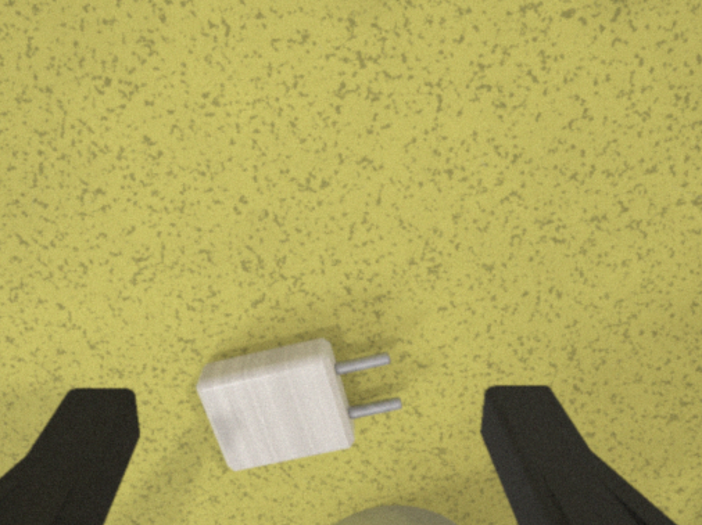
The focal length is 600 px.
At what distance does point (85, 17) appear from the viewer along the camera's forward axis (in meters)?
0.167

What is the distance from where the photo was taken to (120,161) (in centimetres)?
18.4

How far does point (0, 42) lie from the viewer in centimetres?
16.9

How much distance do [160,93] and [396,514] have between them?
178 millimetres

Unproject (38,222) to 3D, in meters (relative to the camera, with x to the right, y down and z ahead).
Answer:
(-0.102, -0.013, 0.192)

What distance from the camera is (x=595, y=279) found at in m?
0.205

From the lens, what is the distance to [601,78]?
179 millimetres

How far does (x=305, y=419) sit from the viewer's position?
0.207 meters

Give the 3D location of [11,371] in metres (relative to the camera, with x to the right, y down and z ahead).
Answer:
(-0.123, 0.040, 0.214)

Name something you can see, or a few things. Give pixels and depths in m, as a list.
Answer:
- charger (285, 403): 0.204 m

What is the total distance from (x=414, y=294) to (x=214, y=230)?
0.230 ft

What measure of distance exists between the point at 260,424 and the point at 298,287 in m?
0.049

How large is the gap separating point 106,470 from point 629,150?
17.5cm

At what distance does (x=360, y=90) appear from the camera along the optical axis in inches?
7.01

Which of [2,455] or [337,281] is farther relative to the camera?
[2,455]

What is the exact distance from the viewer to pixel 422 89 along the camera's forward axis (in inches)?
7.03
